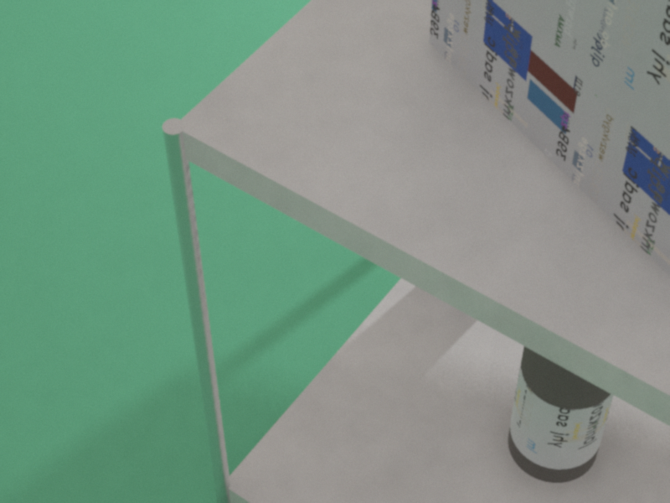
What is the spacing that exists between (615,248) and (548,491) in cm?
28.9

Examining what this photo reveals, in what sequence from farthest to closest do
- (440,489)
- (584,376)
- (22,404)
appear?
(22,404) → (440,489) → (584,376)

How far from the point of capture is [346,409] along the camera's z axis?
2.609 ft

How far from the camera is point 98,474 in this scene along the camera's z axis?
788 millimetres

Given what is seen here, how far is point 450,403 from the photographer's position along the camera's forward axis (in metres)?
0.797

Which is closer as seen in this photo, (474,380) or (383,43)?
(383,43)

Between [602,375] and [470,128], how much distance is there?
0.387ft

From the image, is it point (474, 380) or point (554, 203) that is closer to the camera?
point (554, 203)

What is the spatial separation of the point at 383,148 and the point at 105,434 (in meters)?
0.340

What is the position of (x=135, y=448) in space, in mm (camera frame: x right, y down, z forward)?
(-115, 113, 799)

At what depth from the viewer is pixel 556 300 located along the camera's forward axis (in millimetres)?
491

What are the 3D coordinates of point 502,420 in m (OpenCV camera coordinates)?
(0.095, 0.096, 0.790)

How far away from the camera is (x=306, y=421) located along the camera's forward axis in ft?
2.593

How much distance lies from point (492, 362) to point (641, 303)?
0.329 metres

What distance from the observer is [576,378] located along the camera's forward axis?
2.271ft

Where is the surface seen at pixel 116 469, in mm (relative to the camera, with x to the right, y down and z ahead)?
(-124, 124, 790)

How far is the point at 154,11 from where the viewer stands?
1036 millimetres

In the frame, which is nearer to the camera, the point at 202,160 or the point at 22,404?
the point at 202,160

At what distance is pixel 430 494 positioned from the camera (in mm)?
760

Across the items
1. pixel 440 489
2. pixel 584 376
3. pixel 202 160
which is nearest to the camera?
pixel 584 376

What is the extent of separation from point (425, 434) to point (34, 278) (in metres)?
0.272

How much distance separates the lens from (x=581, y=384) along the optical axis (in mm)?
694

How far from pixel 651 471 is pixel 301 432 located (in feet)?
0.644
